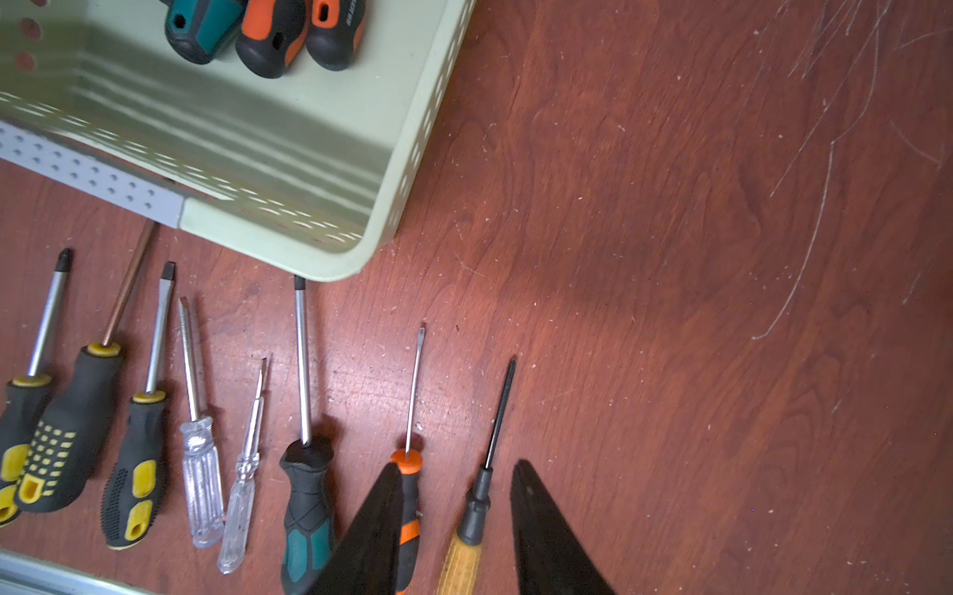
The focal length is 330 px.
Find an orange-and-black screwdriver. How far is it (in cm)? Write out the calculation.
Location: (335, 31)
Edge pixels: (311, 28), (360, 37)
Span in pixels = sqrt((360 - 311)^2 + (37 - 28)^2) = 50 px
Actual span ≈ 2.3 cm
Distance from the camera = focal length * actual span / span in pixels = 330 * 2.3 / 50 = 15.2 cm
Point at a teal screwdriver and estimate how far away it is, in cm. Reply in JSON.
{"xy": [309, 540], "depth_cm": 19.2}
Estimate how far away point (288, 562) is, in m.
0.194
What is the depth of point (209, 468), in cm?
20.6
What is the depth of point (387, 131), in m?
0.186
